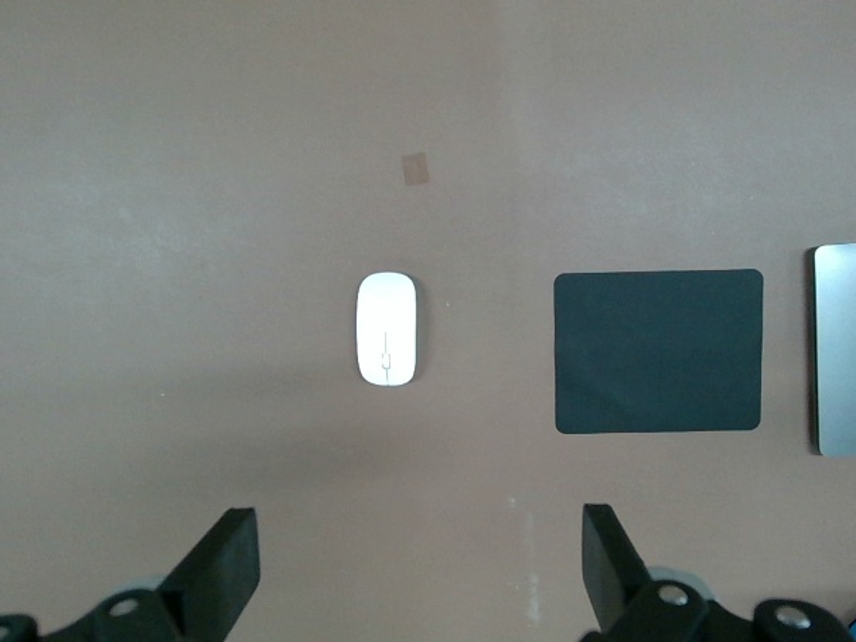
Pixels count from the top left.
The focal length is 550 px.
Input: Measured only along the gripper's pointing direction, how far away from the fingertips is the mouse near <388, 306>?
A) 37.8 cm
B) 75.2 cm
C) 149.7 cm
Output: A)
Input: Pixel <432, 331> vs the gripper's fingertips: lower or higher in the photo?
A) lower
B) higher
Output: B)
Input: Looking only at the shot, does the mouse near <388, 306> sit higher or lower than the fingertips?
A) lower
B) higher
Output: B)
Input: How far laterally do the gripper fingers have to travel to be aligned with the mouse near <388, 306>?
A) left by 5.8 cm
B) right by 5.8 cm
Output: A)
